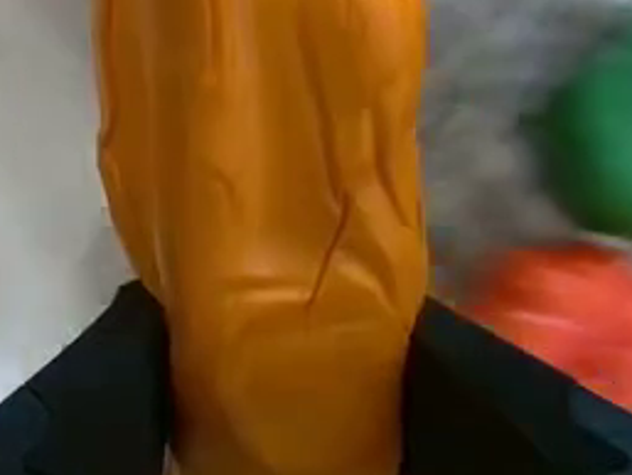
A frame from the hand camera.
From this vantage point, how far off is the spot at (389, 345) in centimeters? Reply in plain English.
The camera is 9.3 centimeters from the spot at (389, 345).
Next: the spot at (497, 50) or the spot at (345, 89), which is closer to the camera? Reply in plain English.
The spot at (345, 89) is closer.
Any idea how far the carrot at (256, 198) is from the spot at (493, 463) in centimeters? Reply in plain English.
They're about 3.5 centimeters apart.
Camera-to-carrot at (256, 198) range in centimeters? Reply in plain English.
Somewhere near 8.8 centimeters.
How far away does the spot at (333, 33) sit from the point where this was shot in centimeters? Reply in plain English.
Somewhere near 8.3 centimeters.
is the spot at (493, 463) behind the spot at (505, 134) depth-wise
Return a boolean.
false
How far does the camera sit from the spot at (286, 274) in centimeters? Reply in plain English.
About 8.9 centimeters.
